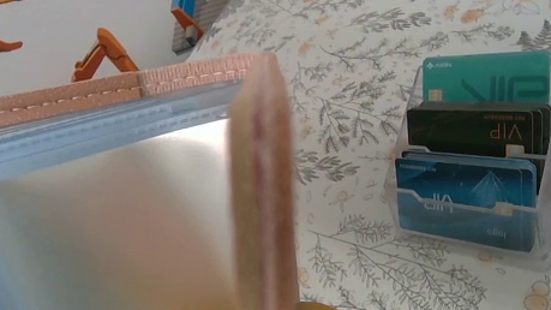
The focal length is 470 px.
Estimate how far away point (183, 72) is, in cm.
10.0
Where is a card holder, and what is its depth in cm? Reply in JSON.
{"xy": [517, 234], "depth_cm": 29.3}
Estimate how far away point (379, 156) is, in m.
0.416
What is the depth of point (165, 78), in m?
0.100
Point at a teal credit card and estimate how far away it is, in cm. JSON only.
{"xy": [497, 78], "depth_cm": 31.6}
